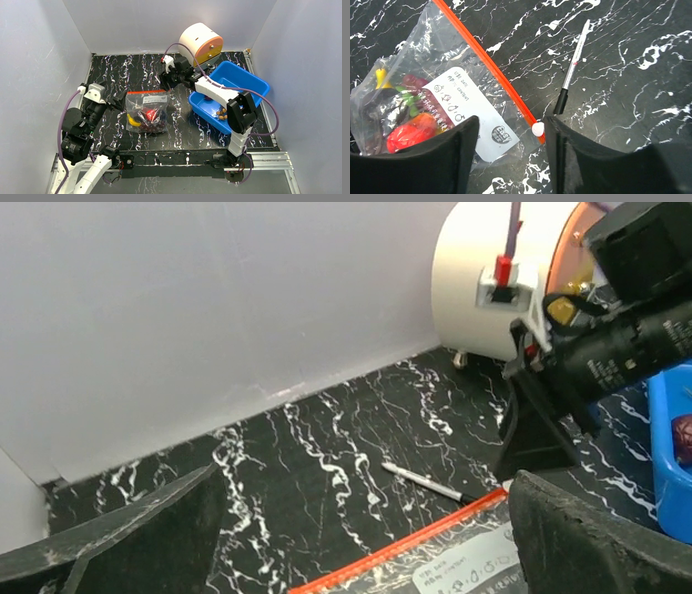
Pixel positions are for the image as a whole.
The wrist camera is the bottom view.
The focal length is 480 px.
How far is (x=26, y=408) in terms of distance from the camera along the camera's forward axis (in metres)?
0.689

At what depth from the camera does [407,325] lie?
0.834 meters

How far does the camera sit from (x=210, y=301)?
69.8 cm

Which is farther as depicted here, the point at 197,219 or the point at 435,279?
the point at 435,279

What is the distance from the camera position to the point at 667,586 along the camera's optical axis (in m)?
0.064

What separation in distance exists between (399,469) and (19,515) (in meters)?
0.527

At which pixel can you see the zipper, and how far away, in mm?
(398,551), 514 mm

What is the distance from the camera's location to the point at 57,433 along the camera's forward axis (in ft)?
2.364

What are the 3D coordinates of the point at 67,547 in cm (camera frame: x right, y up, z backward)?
(-5.0, -2.7, -8.7)

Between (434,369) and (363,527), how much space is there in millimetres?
328

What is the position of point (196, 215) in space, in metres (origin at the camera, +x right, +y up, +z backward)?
(-0.191, 0.234, -0.635)

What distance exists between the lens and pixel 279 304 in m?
0.735

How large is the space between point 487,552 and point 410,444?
0.250 metres

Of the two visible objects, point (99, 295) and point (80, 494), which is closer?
point (99, 295)

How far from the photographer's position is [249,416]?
2.593ft

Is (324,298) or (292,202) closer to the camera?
(292,202)

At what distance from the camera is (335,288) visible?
0.752 meters

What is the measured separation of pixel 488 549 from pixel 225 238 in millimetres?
512
